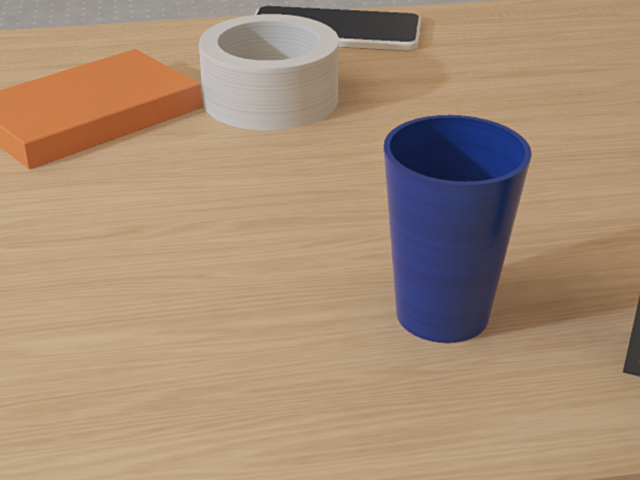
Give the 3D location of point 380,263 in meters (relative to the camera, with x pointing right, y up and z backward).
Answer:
(0.035, -0.014, -0.587)

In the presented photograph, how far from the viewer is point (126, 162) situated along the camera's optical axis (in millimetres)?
686

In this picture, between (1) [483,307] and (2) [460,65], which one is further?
(2) [460,65]

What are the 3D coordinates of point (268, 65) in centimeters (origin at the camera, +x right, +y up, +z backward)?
(-3.6, 12.2, -70.4)

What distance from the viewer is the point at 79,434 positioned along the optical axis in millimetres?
470

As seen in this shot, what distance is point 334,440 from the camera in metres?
0.468

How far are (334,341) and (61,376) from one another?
0.458 ft

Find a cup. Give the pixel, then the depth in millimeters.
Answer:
(451, 219), 475 millimeters

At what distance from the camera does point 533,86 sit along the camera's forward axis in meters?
0.790

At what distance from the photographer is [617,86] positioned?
0.790m

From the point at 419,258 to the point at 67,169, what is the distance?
29.0 cm

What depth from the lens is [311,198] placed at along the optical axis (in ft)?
2.125

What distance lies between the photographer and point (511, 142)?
505mm

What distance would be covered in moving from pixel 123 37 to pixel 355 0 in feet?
7.381

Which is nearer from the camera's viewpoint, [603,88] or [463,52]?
[603,88]

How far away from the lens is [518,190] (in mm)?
481

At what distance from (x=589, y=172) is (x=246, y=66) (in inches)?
9.65
